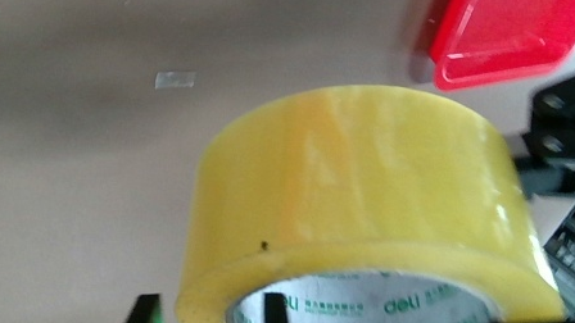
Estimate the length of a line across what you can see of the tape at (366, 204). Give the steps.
True size ≈ 13.3 cm
Edges: (190, 225), (534, 231)
Size in the image = √((534 - 190)² + (231 - 225)²) = 344 px
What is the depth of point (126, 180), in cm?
40.2
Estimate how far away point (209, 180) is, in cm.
21.3
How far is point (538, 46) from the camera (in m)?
0.598
